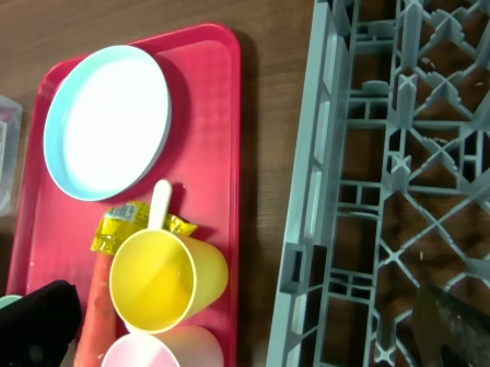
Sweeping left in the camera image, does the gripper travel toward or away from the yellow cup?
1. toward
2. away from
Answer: 1
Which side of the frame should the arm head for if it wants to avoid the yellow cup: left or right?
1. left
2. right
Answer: 2
